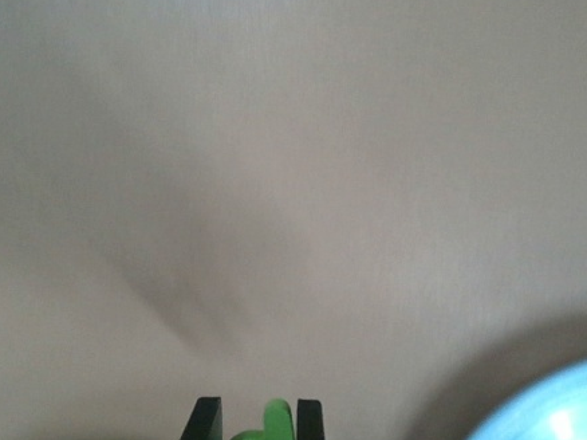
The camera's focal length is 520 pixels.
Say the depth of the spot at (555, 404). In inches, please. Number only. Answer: 8.6
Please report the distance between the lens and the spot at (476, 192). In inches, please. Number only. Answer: 8.6
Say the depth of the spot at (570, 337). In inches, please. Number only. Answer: 8.8
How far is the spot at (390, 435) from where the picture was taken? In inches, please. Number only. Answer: 9.1
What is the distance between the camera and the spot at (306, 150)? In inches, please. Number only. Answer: 8.6
